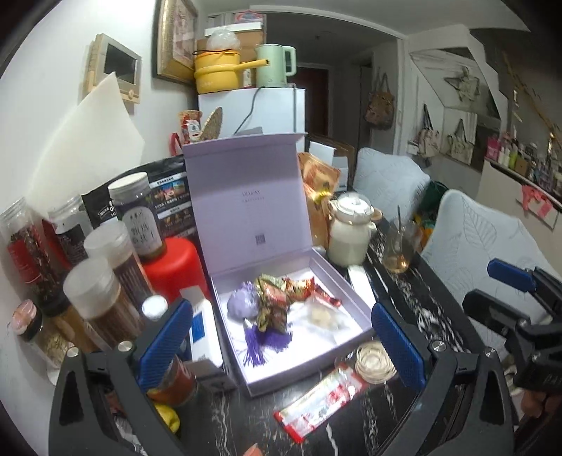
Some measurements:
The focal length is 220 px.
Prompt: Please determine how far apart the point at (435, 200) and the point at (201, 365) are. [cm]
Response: 222.3 cm

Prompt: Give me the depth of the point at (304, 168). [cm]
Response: 48.8 cm

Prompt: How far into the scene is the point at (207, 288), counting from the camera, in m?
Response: 0.352 m

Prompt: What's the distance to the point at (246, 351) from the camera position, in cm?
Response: 30.9 cm

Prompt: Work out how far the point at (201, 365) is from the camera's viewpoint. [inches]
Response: 7.6 in

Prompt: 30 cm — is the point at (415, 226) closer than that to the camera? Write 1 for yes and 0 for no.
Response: 0

